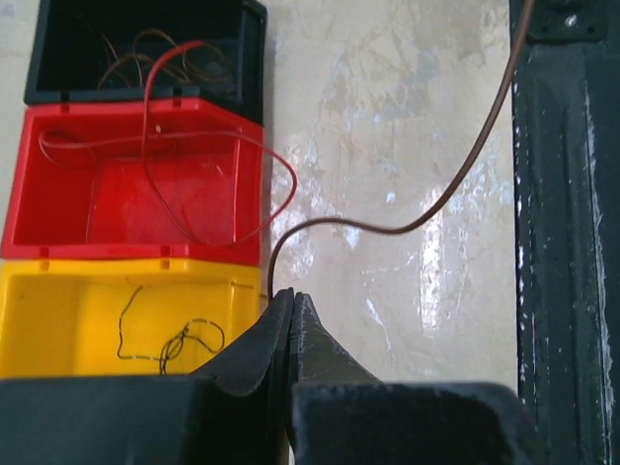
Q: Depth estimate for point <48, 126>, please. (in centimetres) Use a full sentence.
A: The range from the camera to point <48, 126> is 30.5 centimeters.
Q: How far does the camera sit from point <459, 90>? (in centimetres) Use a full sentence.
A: Point <459, 90> sits 35.9 centimeters from the camera.
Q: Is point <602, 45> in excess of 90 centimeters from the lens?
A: nope
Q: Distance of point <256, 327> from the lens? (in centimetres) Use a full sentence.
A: From the lens, point <256, 327> is about 10.6 centimeters away.
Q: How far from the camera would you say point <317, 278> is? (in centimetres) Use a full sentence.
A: Point <317, 278> lies at roughly 33.3 centimeters from the camera.
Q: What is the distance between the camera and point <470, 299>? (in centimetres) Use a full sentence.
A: Measured from the camera, point <470, 299> is 32.0 centimeters away.
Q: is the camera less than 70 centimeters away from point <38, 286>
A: yep
